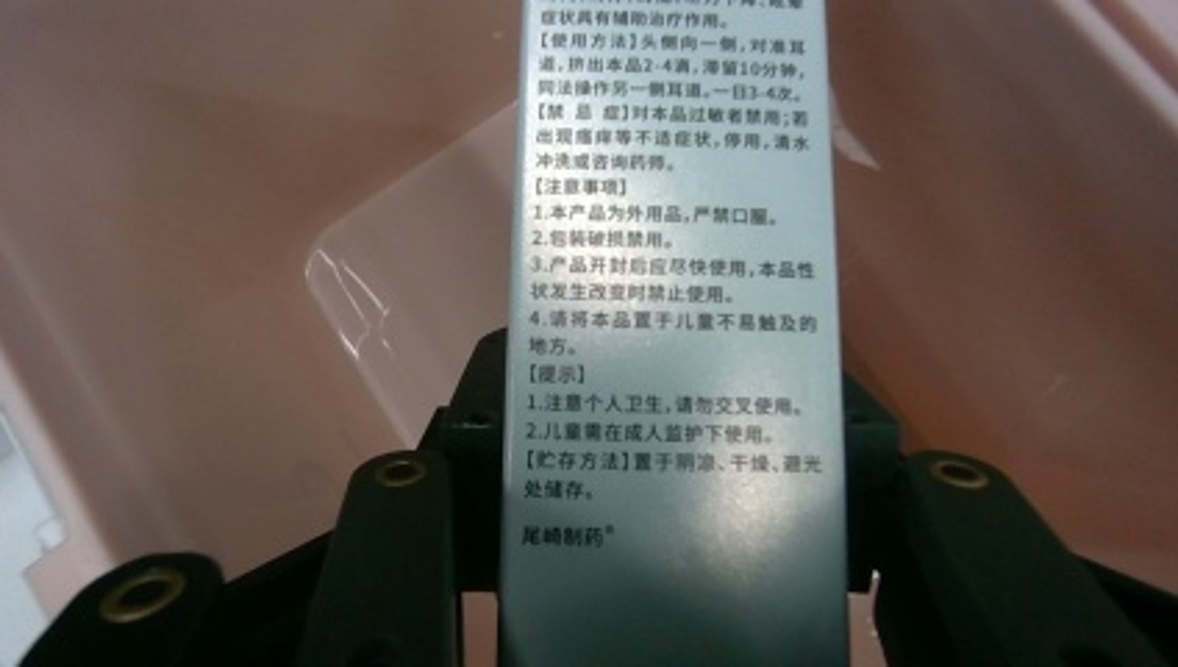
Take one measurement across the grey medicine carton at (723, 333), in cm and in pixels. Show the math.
Real span ≈ 3.9 cm
Opposite edges: (512, 333), (837, 333)
Span in pixels = 837 - 512 = 325 px
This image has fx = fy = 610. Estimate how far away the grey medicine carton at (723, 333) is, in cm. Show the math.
Distance from the camera = focal length · real span / span in pixels = 610 · 3.9 / 325 = 7.3 cm
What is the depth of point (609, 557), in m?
0.069
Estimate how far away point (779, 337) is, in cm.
7.2
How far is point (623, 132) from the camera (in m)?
0.076
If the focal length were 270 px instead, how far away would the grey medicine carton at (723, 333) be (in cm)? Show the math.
Distance from the camera = focal length · real span / span in pixels = 270 · 3.9 / 325 = 3.2 cm
